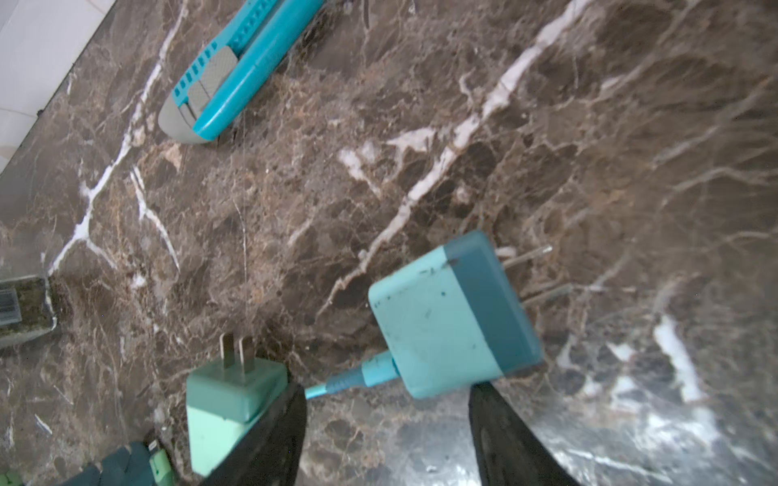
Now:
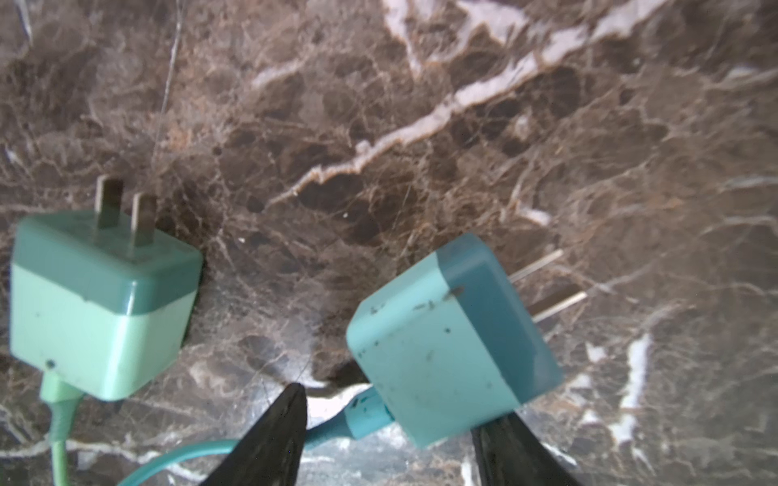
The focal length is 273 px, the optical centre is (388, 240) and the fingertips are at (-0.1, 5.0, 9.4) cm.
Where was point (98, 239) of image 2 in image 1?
[225, 375]
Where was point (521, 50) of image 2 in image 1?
[439, 149]
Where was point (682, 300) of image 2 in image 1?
[681, 272]
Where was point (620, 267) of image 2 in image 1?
[599, 264]
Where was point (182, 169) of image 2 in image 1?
[262, 313]
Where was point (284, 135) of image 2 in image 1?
[313, 267]
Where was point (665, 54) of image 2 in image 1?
[542, 101]
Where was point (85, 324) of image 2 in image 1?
[226, 437]
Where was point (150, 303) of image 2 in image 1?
[257, 410]
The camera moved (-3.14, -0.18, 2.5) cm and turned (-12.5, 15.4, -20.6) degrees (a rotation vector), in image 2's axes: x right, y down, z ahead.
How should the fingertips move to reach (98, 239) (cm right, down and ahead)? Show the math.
Same point in image 1: (225, 375)
Lens distortion: small, but non-square pixels can throw off triangulation
Depth ≈ 7.9 cm
Right of the camera = (x − centre x) × depth / focal length = (98 − 388) × 7.9 / 273 = -8.4 cm
Down from the camera = (y − centre y) × depth / focal length = (239 − 240) × 7.9 / 273 = 0.0 cm
From the fingertips = (right, down, depth) − fingertips = (-8.4, 0.0, 7.9) − (-0.1, 5.0, 9.4) = (-8.3, -5.0, -1.5) cm
If I closed now, would that point be between the fingertips? no
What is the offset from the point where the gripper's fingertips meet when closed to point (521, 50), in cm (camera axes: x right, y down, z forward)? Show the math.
Same point in image 1: (439, 149)
Lens distortion: small
With the camera's turn undone = (439, 149) rotated by (12.5, -15.4, 20.6) degrees = (409, 95)
Shift in x = 409 − 521 = -112 px
Pixels from centre = 409 − 388 = 21 px
Depth = (focal length × move right − pixels from centre × move ahead) / shift = (273 × (-3.14) − 21 × 2.5) / (-112) = (-857.22 − 52.5) / (-112) = -909.72 / (-112) = 8.1 cm
Right of the camera ≈ 4.0 cm
Down from the camera ≈ -5.3 cm
From the fingertips = (right, down, depth) − fingertips = (4.0, -5.3, 8.1) − (-0.1, 5.0, 9.4) = (4.1, -10.3, -1.3) cm
If I closed now, would that point be between the fingertips? no
